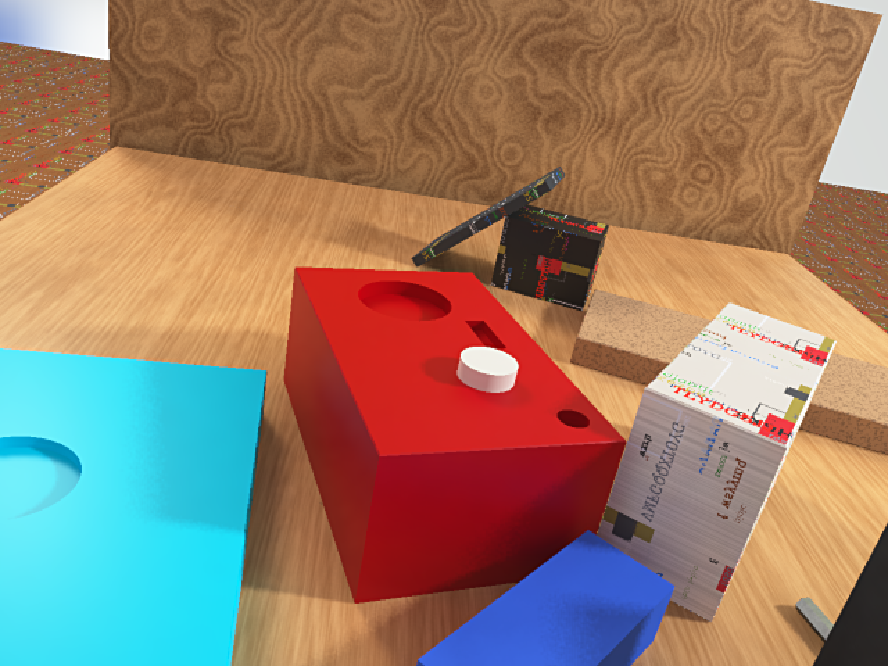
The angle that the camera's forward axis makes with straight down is 65°.
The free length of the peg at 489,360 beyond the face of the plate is 0.008 meters.
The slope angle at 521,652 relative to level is 0°.
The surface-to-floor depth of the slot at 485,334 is 0.005 meters.
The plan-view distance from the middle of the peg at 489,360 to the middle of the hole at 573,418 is 0.043 meters.
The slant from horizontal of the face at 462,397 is 0°.
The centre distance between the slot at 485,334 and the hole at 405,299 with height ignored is 0.048 meters.
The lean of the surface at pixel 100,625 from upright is 90°.
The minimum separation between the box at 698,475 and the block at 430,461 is 0.008 meters.
